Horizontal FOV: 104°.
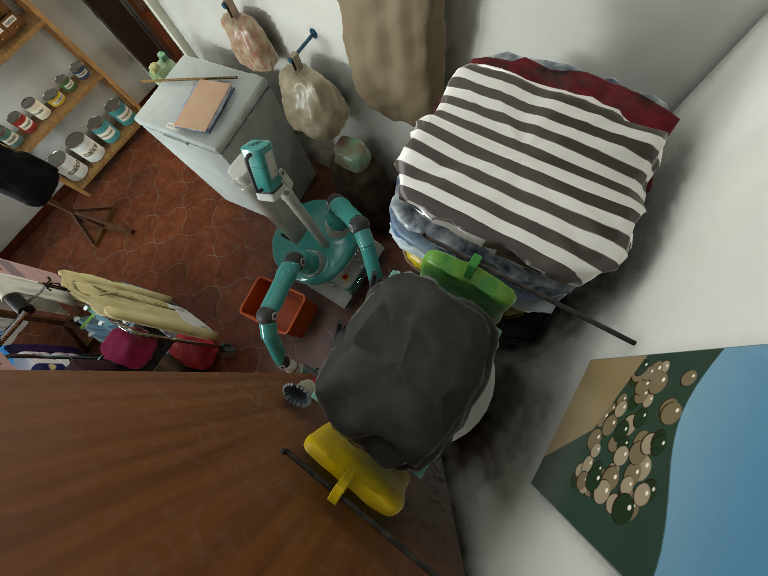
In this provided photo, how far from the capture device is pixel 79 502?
231 millimetres

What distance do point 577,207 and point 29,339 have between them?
365.6 cm

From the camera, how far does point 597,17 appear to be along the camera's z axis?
74.9 cm

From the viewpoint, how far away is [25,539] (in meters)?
0.19

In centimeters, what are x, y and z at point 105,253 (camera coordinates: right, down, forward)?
(-231.7, -28.7, 248.4)

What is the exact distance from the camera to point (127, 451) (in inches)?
11.88

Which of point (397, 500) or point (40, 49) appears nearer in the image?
point (397, 500)

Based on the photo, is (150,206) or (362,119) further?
(150,206)

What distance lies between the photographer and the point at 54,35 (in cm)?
219.5

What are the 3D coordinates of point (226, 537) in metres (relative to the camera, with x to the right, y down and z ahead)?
(-0.147, 0.233, 0.279)

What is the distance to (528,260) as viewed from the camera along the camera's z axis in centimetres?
48.5

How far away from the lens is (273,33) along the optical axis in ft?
4.74

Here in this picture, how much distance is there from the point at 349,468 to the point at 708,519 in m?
0.41

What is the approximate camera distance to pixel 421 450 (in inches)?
15.64

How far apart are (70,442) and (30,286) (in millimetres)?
1436

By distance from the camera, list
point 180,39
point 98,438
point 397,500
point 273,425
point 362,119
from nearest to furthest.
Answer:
point 98,438
point 397,500
point 273,425
point 362,119
point 180,39

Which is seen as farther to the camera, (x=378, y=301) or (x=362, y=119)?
(x=362, y=119)

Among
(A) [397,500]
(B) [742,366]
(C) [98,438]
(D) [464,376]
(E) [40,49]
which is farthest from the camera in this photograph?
(E) [40,49]

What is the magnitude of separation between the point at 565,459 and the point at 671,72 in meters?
0.99

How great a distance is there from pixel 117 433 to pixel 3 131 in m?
3.30

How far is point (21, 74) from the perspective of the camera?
2.18m

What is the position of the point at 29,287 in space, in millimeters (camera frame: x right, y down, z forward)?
(-1382, -2, 1164)

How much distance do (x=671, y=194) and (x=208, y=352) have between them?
2328 mm
